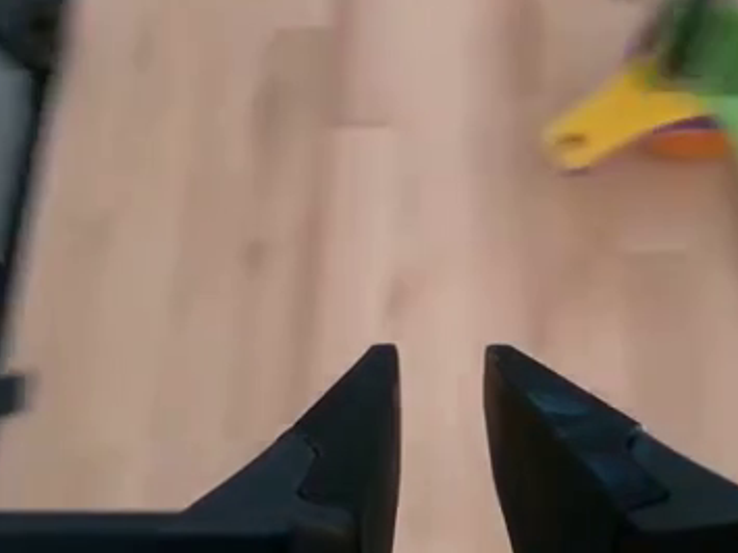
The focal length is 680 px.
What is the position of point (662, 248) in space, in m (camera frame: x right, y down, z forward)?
(0.177, -0.017, 0.398)

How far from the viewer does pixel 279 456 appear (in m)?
0.067

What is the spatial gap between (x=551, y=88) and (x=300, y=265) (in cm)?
20.0

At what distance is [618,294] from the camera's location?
1.295 ft

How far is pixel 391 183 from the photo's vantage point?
429 millimetres

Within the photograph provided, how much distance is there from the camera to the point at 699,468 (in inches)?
2.56

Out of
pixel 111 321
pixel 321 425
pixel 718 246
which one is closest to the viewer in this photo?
pixel 321 425

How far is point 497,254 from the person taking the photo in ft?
1.342

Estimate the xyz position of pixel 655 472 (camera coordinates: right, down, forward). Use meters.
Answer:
(0.028, 0.019, 0.065)

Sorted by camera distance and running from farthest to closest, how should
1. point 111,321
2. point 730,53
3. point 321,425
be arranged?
point 111,321 > point 730,53 > point 321,425

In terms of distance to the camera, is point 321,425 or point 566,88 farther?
point 566,88

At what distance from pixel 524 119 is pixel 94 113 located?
295mm

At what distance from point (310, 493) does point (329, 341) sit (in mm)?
348

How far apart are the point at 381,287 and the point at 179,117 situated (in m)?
0.186

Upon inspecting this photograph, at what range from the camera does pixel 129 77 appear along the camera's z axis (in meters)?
0.472

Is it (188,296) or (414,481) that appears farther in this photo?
(188,296)

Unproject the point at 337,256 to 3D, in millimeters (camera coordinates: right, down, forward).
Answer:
(-19, -13, 421)

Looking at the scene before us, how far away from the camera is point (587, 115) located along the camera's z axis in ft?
1.186

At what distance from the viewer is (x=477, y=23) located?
451mm

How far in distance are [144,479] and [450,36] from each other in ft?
1.124

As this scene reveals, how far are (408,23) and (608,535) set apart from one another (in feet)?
1.444

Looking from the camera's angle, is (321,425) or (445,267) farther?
(445,267)

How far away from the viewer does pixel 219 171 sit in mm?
446
